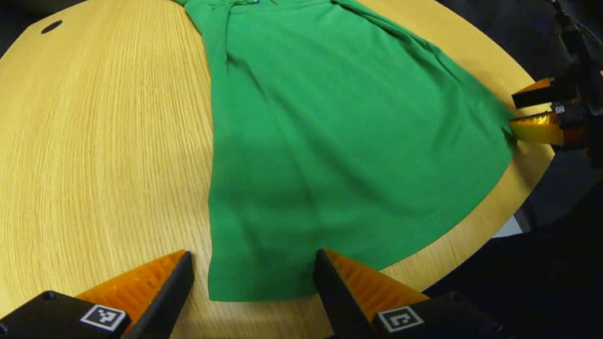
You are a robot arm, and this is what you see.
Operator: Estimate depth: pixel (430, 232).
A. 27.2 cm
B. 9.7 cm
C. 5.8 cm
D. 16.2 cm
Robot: D
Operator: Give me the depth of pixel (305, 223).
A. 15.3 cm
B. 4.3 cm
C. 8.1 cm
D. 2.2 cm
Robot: A
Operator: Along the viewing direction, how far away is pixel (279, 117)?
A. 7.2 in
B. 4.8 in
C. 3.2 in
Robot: A
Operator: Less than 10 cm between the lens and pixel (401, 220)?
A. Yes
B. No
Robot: B
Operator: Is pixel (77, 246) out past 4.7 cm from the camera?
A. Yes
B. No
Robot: A
